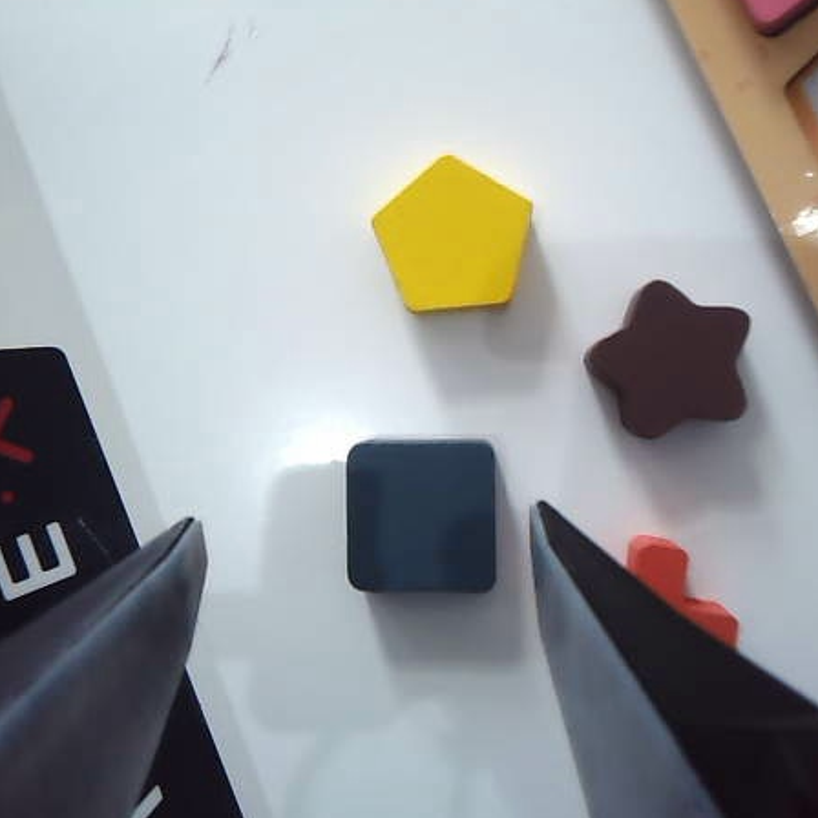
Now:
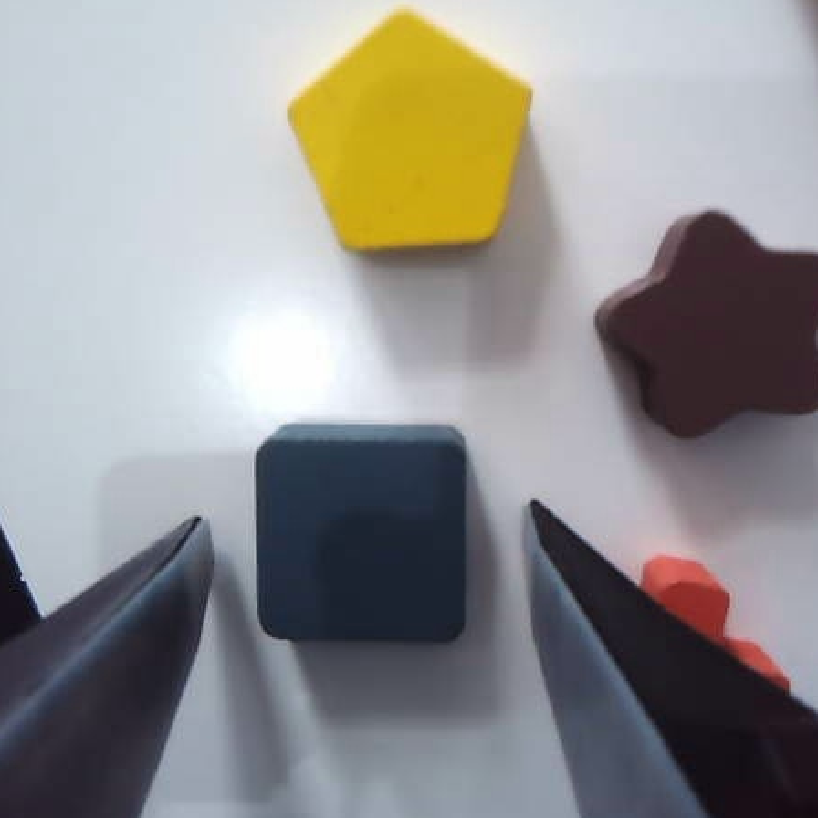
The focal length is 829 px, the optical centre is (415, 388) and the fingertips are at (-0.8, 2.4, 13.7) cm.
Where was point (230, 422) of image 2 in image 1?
[333, 441]
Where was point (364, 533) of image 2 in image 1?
[423, 508]
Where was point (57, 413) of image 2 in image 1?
[206, 437]
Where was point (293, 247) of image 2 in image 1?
[375, 314]
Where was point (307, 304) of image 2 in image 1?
[384, 353]
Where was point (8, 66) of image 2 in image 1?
[180, 195]
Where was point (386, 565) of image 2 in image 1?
[438, 530]
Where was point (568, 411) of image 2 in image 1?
[567, 424]
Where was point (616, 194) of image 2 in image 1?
[594, 273]
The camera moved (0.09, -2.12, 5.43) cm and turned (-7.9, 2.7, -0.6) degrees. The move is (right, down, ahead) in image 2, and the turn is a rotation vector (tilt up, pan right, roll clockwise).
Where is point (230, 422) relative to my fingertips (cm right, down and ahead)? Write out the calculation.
Match in image 1: (333, 441)
Lens distortion: small
Without the rotation = (333, 441) rotated by (7.9, -2.7, 0.6) degrees = (293, 325)
Shift in y = 325 - 422 = -97 px
Pixels from centre = 325 - 388 = -63 px
Depth = (focal length · move down - pixels from centre · move ahead) / shift = (829 · (-2.12) - (-63) · 5.43) / (-97) = (-1757.48 - (-342.09)) / (-97) = -1415.39 / (-97) = 14.6 cm
Right of the camera = (x - centre x) · depth / focal length = (230 - 415) · 14.6 / 829 = -3.3 cm
Down from the camera = (y - centre y) · depth / focal length = (422 - 388) · 14.6 / 829 = 0.6 cm
From the fingertips = (right, down, depth) - fingertips = (-3.3, 0.6, 14.6) - (-0.8, 2.4, 13.7) = (-2.5, -1.8, 0.9) cm
Between the fingers? no
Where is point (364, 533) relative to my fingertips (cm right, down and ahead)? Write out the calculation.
Match in image 1: (423, 508)
Lens distortion: small
Without the rotation = (423, 508) rotated by (7.9, -2.7, 0.6) degrees = (383, 393)
Shift in y = 393 - 533 = -140 px
Pixels from centre = 393 - 388 = 5 px
Depth = (focal length · move down - pixels from centre · move ahead) / shift = (829 · (-2.12) - 5 · 5.43) / (-140) = (-1757.48 - 27.15) / (-140) = -1784.63 / (-140) = 12.7 cm
Right of the camera = (x - centre x) · depth / focal length = (364 - 415) · 12.7 / 829 = -0.8 cm
Down from the camera = (y - centre y) · depth / focal length = (533 - 388) · 12.7 / 829 = 2.2 cm
From the fingertips = (right, down, depth) - fingertips = (-0.8, 2.2, 12.7) - (-0.8, 2.4, 13.7) = (0.0, -0.2, -1.0) cm
Between the fingers? yes
